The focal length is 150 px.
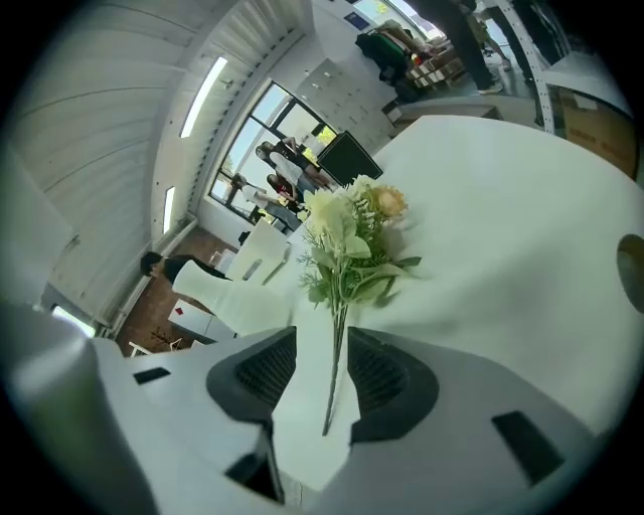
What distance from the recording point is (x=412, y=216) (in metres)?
0.173

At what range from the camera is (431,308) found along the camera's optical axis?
10.9 cm

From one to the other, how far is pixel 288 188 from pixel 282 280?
2842mm

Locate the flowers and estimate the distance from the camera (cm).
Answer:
(347, 236), 13.2 cm

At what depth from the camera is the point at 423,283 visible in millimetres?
125

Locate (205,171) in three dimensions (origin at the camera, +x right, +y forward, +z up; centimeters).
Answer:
(-296.5, 304.8, 214.9)

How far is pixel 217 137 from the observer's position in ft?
8.433

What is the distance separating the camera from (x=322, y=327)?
0.196 metres

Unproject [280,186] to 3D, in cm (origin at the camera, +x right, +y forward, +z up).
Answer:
(-81.6, 282.3, 136.6)

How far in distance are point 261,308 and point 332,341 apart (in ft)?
0.425

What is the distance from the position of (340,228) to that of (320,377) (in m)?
0.172

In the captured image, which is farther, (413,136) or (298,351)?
(413,136)

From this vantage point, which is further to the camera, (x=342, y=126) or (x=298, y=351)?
(x=342, y=126)

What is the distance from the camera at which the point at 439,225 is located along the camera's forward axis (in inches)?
5.41

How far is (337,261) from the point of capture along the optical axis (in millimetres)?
133

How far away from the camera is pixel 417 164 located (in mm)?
211

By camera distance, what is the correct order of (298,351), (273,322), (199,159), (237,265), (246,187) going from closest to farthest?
(298,351) → (273,322) → (237,265) → (246,187) → (199,159)

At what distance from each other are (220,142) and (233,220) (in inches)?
83.56
